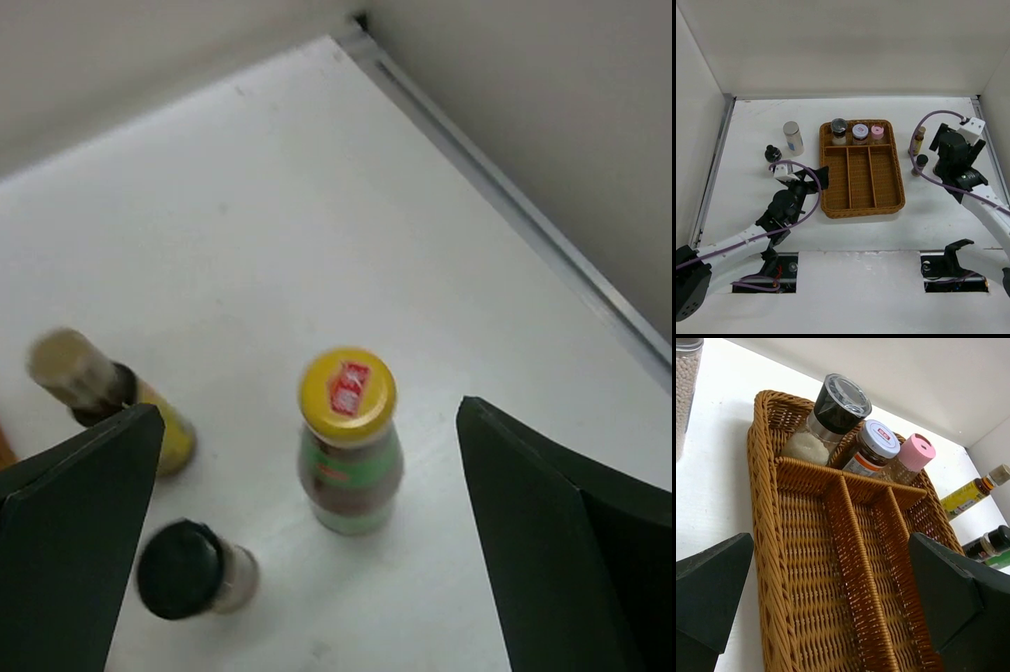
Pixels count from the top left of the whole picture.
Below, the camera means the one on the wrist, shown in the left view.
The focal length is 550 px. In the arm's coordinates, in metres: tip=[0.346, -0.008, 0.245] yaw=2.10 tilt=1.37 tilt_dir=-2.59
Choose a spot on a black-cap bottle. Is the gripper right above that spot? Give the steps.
Black-cap bottle: at (191, 568)
Going straight down, the gripper lands at: (338, 499)
Offset right in the picture ≈ -0.066 m
Offset up in the picture ≈ -0.026 m
Picture right, in the arm's axes = (cos(yaw), sin(yaw)) = (cos(2.10), sin(2.10)) = (-0.505, 0.863)
Picture up, in the arm's axes = (-sin(yaw), cos(yaw)) = (-0.863, -0.505)
Move = offset right × picture right + offset up × picture up = -0.066 × (-0.505, 0.863) + (-0.026) × (-0.863, -0.505) = (0.056, -0.044) m
New position = tip + move = (0.346, -0.008) + (0.056, -0.044) = (0.402, -0.052) m
Length of the move = √(0.056² + (-0.044)²) = 0.071 m
Lined up (within 0.02 m)? 0.071 ≥ 0.02, so no
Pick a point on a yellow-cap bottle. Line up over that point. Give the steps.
Yellow-cap bottle: at (350, 438)
Going straight down, the gripper lands at: (338, 499)
Offset right in the picture ≈ 0.010 m
Offset up in the picture ≈ 0.005 m
Picture right, in the arm's axes = (cos(yaw), sin(yaw)) = (cos(2.10), sin(2.10)) = (-0.505, 0.863)
Picture up, in the arm's axes = (-sin(yaw), cos(yaw)) = (-0.863, -0.505)
Move = offset right × picture right + offset up × picture up = 0.010 × (-0.505, 0.863) + 0.005 × (-0.863, -0.505) = (-0.009, 0.006) m
New position = tip + move = (0.346, -0.008) + (-0.009, 0.006) = (0.337, -0.002) m
Length of the move = √((-0.009)² + 0.006²) = 0.011 m
Lined up to begin with (within 0.02 m)? 0.011 < 0.02, so yes
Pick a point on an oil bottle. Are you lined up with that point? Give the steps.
Oil bottle: at (106, 393)
Going straight down, the gripper lands at: (338, 499)
Offset right in the picture ≈ -0.107 m
Offset up in the picture ≈ 0.049 m
Picture right, in the arm's axes = (cos(yaw), sin(yaw)) = (cos(2.10), sin(2.10)) = (-0.505, 0.863)
Picture up, in the arm's axes = (-sin(yaw), cos(yaw)) = (-0.863, -0.505)
Move = offset right × picture right + offset up × picture up = -0.107 × (-0.505, 0.863) + 0.049 × (-0.863, -0.505) = (0.012, -0.117) m
New position = tip + move = (0.346, -0.008) + (0.012, -0.117) = (0.358, -0.125) m
Length of the move = √(0.012² + (-0.117)²) = 0.118 m
Lined up (within 0.02 m)? 0.118 ≥ 0.02, so no
